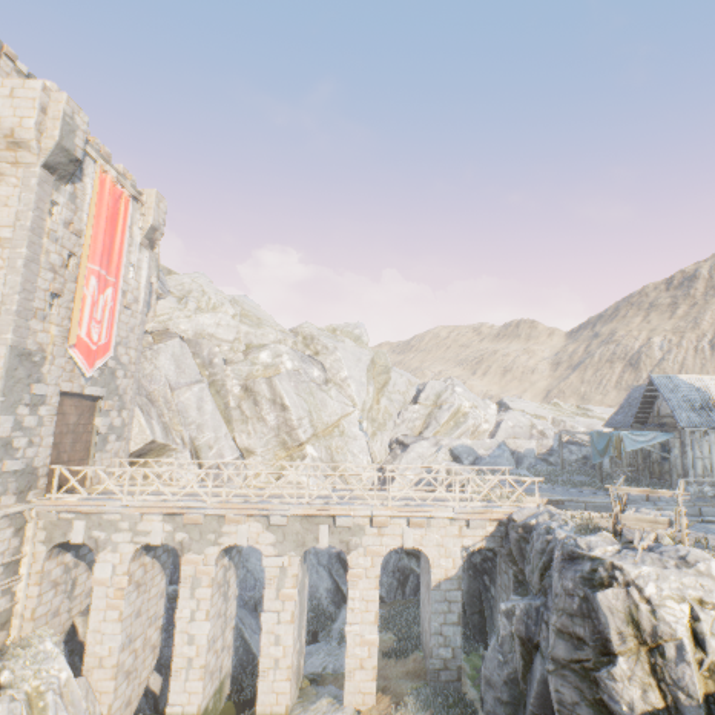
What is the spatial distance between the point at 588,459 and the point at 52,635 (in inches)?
1311

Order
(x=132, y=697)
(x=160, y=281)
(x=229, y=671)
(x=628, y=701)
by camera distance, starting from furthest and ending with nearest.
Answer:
(x=160, y=281), (x=229, y=671), (x=132, y=697), (x=628, y=701)

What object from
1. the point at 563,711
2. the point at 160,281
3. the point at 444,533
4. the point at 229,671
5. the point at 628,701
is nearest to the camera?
the point at 628,701

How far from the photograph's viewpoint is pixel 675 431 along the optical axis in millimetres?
25773

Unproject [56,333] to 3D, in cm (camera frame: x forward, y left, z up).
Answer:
(1969, 1132, 94)

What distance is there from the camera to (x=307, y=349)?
42.2 m

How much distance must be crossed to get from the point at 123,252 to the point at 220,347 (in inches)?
527

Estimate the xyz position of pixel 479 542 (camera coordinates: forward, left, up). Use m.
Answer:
(18.27, -4.62, -6.87)

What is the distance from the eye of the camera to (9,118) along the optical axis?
18.0 metres

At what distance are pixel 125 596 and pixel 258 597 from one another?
32.6 feet

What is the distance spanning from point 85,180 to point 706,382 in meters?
33.1

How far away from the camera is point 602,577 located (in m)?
10.8

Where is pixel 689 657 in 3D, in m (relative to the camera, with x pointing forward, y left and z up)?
(8.91, -6.23, -5.60)

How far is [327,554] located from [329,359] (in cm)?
1543

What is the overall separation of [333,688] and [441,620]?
17.4ft

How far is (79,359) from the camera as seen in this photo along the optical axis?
68.7 ft

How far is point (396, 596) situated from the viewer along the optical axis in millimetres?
29137

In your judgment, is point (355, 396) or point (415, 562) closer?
point (415, 562)

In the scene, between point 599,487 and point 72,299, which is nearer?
point 72,299

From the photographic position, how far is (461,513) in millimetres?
18296

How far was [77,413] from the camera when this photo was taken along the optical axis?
2171 cm

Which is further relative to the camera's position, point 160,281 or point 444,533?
point 160,281

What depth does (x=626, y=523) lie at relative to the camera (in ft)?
40.7
